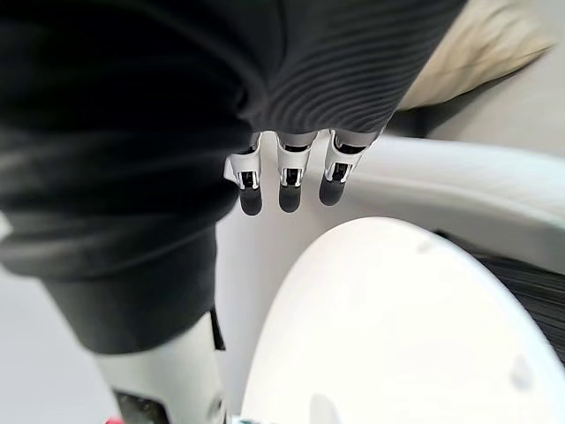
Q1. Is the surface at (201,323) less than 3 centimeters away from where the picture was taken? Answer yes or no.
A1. no

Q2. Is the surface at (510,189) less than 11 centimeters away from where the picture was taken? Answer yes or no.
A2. no

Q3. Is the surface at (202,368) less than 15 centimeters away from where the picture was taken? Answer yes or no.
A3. yes

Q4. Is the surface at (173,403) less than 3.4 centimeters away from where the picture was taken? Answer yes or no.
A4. no

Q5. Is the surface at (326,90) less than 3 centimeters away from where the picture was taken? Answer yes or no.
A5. no

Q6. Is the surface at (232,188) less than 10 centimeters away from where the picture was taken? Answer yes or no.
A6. yes

